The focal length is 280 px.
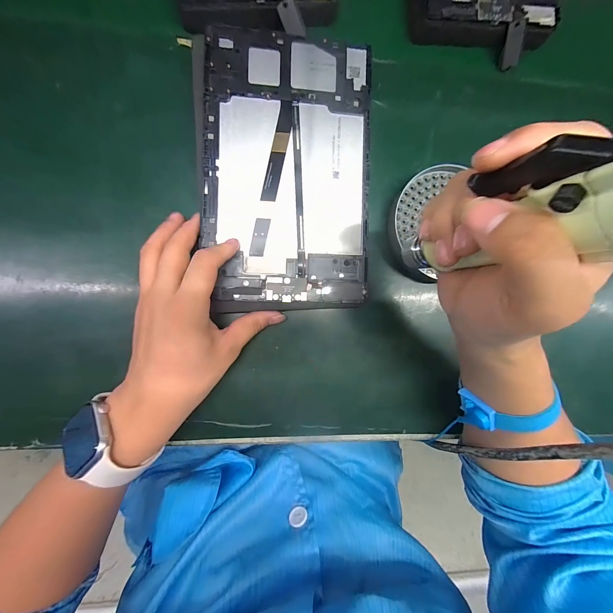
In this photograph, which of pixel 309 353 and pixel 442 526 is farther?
pixel 442 526

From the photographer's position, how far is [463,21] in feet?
0.908

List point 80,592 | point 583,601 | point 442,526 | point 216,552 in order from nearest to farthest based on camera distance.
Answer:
point 583,601 → point 80,592 → point 216,552 → point 442,526

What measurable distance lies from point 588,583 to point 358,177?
362 mm

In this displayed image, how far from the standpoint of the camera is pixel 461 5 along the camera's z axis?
27.3 cm

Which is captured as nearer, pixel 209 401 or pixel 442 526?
pixel 209 401

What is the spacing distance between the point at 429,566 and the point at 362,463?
0.123 metres

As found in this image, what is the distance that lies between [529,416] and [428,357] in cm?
10.3

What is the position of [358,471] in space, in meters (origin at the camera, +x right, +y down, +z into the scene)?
(0.073, 0.233, 0.390)

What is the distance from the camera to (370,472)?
39.7cm

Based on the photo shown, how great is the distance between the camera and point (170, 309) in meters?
0.201

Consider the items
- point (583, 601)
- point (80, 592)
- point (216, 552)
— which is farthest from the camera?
point (216, 552)

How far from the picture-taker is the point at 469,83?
0.974 ft

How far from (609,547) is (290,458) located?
0.280 metres

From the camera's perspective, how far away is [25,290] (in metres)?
0.247

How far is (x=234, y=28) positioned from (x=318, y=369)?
32.2 cm

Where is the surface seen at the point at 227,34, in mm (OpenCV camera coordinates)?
(-69, -239, 242)

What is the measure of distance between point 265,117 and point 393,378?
0.925 ft

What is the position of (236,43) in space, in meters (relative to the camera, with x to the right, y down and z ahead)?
(-0.061, -0.231, 0.242)

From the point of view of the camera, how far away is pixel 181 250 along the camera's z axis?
225 mm

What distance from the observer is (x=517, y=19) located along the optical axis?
27.9 cm

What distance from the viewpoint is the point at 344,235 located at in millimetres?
257

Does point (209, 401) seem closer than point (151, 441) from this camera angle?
No
